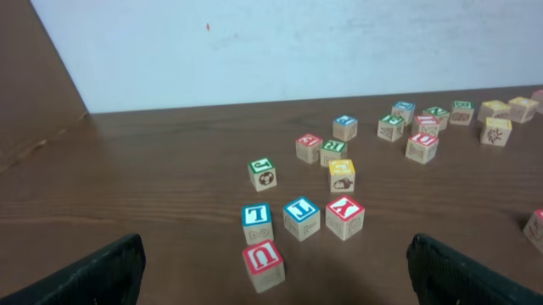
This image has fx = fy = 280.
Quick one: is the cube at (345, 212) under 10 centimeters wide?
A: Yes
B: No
A
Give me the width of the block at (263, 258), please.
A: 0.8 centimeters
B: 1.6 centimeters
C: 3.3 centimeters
C
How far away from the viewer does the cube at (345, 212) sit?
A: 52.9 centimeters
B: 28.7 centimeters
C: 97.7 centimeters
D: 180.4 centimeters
B
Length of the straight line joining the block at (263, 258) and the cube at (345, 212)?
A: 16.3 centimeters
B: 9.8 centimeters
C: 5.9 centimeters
B
